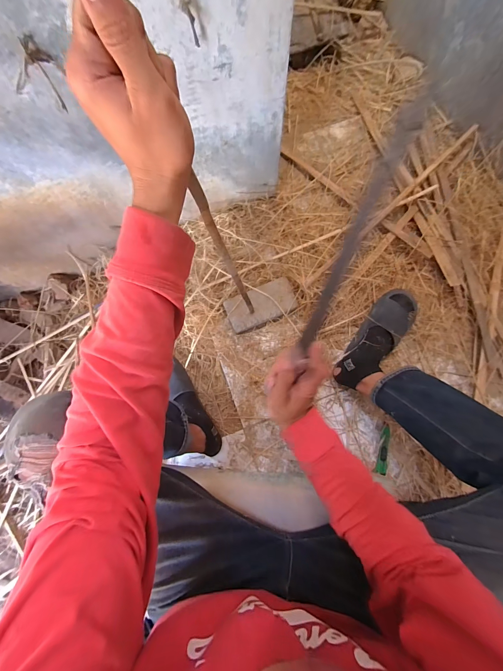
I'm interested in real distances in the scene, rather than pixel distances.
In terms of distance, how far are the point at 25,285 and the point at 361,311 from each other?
106.9 centimetres

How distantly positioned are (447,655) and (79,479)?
0.361 meters

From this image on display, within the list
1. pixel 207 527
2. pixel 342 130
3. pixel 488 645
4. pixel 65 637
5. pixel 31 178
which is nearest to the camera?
pixel 65 637

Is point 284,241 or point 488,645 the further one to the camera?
point 284,241

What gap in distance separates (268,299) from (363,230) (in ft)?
1.204

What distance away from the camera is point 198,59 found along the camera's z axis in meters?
0.515

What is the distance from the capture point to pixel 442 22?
0.924 m

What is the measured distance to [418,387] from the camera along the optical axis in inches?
24.34

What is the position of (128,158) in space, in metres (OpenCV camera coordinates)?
(-0.097, -0.139, 0.224)

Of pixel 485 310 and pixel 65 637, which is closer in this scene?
pixel 65 637

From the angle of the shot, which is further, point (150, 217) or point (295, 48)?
point (295, 48)

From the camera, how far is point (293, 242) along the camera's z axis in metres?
0.927

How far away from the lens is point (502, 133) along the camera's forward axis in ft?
3.009

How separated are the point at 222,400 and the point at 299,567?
1.541 ft

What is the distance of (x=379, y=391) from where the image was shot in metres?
0.689

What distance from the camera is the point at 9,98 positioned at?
0.463 metres

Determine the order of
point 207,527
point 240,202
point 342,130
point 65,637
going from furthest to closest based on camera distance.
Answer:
point 342,130 → point 240,202 → point 207,527 → point 65,637

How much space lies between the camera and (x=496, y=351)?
2.694 ft

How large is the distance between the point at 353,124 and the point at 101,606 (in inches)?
53.03

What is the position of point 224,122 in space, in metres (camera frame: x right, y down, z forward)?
(-0.061, -0.486, 0.648)

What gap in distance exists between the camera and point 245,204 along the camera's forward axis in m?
0.917

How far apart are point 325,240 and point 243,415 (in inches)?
23.35

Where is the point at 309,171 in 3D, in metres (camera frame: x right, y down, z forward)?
(0.198, -0.562, 0.975)
